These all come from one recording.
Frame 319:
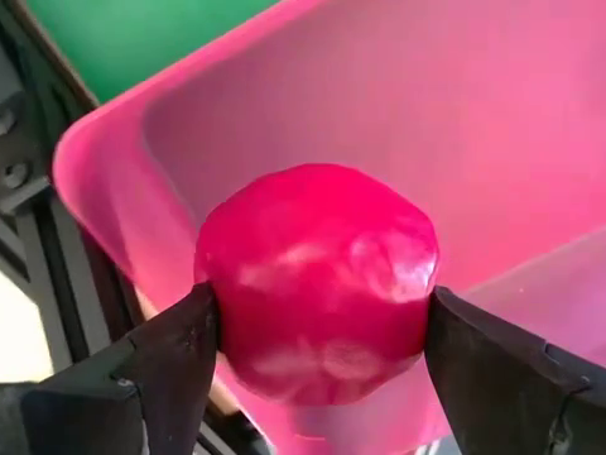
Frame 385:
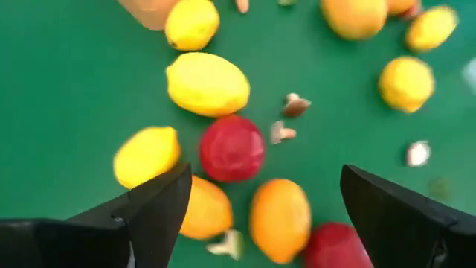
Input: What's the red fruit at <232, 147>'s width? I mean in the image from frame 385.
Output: In reality, the red fruit at <232, 147> is 61 millimetres wide.
